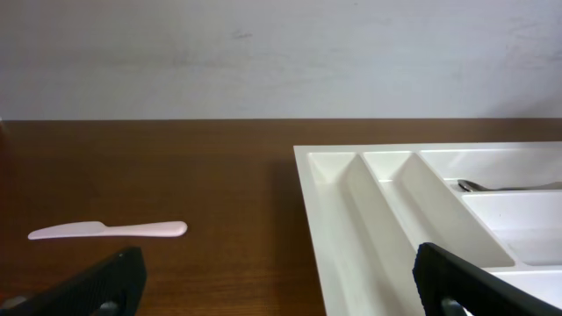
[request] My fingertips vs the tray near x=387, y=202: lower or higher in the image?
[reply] lower
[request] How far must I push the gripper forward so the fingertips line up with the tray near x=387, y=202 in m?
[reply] around 0.192 m
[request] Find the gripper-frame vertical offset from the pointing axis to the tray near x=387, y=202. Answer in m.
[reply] down 0.110 m
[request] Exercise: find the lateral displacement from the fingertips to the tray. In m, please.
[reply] right 0.117 m
